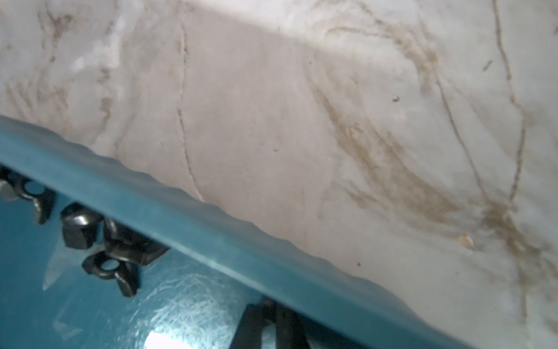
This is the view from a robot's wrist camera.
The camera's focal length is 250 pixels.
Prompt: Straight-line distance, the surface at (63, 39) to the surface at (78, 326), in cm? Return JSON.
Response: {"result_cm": 12.4}

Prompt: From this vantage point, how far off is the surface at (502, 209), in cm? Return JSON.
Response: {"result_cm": 9.7}

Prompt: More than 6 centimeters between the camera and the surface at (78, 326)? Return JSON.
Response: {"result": true}

